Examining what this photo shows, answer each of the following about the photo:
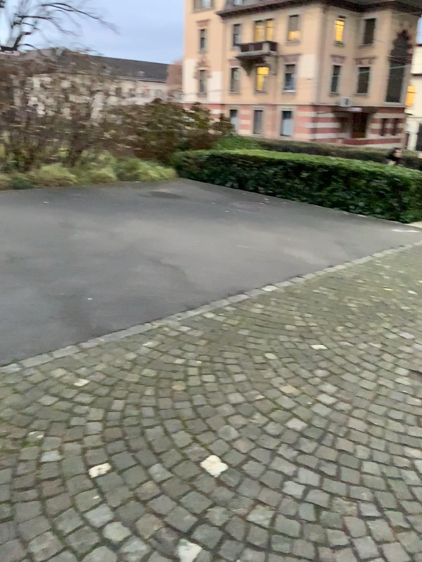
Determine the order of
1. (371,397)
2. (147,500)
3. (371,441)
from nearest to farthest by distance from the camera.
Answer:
(147,500) → (371,441) → (371,397)

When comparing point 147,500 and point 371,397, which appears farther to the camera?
point 371,397

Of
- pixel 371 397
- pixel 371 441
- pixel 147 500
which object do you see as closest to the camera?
pixel 147 500

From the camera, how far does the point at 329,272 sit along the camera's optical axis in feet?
16.0

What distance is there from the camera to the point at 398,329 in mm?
3605

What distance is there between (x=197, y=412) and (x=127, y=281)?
2093mm

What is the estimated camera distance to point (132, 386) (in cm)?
269

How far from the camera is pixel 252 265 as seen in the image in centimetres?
493

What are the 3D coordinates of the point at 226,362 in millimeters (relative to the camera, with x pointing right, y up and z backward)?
(105, -563, -3006)

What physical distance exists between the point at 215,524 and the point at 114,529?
1.27 ft

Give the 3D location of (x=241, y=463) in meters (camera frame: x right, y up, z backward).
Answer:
(0.15, -0.86, -2.14)

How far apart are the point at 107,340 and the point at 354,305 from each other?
6.94 ft

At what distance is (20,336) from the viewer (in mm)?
3244

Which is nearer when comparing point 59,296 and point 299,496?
point 299,496

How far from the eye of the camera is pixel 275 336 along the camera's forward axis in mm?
3398

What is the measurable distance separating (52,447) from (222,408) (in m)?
0.88

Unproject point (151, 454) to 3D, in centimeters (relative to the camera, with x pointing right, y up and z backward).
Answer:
(-27, -83, -216)

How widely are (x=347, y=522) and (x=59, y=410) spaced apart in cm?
148

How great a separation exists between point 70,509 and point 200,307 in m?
2.15

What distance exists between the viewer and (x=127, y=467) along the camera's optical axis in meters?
2.07

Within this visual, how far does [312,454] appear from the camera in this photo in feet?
7.25

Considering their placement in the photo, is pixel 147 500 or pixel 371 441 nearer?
pixel 147 500

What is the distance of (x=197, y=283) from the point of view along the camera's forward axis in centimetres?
437
